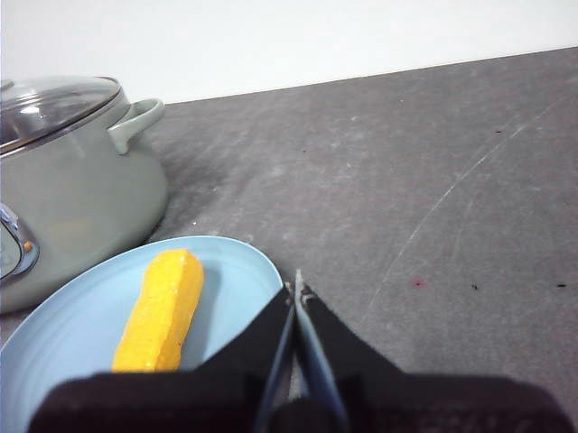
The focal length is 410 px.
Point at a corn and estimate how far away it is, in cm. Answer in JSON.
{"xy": [163, 310], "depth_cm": 26.2}
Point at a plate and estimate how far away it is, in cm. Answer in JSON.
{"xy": [64, 335], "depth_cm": 30.8}
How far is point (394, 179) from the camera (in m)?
0.413
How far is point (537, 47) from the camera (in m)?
0.640
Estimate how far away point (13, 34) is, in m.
0.808
